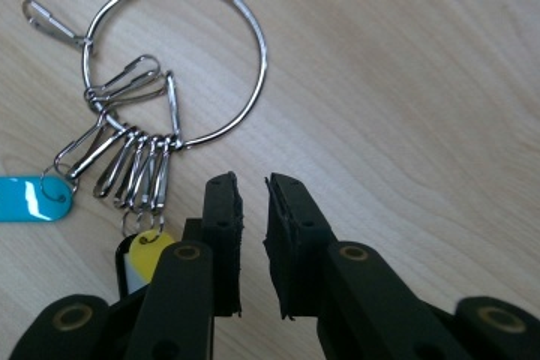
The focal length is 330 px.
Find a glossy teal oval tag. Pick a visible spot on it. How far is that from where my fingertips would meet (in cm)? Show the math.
Where the fingertips would meet: at (250, 198), depth ≈ 11.2 cm
Glossy teal oval tag: at (11, 200), depth ≈ 15.0 cm
Ahead = object depth - fingertip depth = 15.0 - 11.2 = 3.8 cm
Right of the fingertips ≈ -10.8 cm
Down from the fingertips ≈ 0.3 cm
Total distance = √(ahead² + right² + down²) = √(3.8² + (-10.8)² + 0.3²) = 11.5 cm
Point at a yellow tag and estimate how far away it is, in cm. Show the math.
Location: (146, 248)
Edges: (135, 271), (157, 233)
Size in the image = √((157 - 135)² + (271 - 233)²) = 44 px
Physical size ≈ 1.9 cm
Depth = focal length · physical size / size in the image = 330 · 1.9 / 44 = 14.2 cm
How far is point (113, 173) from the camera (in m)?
0.15
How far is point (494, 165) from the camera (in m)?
0.17
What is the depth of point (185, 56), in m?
0.16
